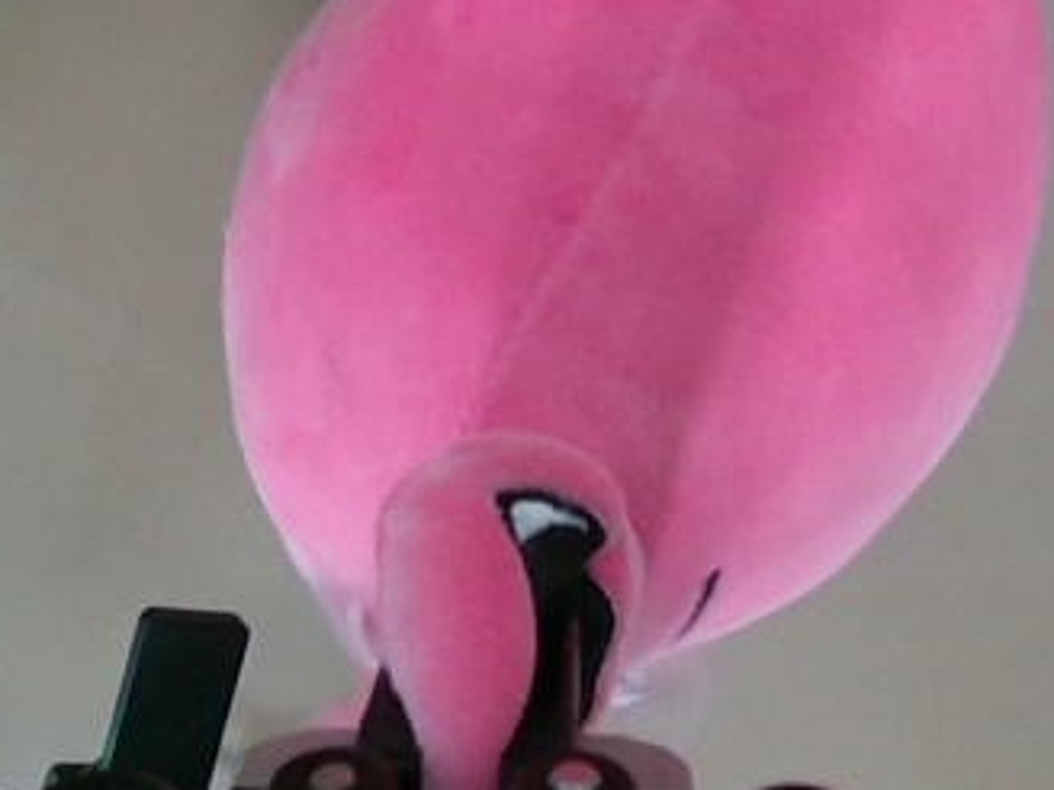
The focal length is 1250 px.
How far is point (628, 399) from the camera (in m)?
0.169
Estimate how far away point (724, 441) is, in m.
0.173
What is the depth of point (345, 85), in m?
0.198
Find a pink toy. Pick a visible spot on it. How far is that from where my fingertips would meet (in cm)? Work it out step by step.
Where the fingertips would meet: pixel (484, 741), depth ≈ 16.4 cm
Pink toy: pixel (634, 216), depth ≈ 17.8 cm
Forward = object depth - fingertip depth = 17.8 - 16.4 = 1.4 cm
Right of the fingertips ≈ 2.1 cm
Down from the fingertips ≈ -7.0 cm
Straight-line distance = √(forward² + right² + down²) = √(1.4² + 2.1² + (-7.0)²) = 7.4 cm
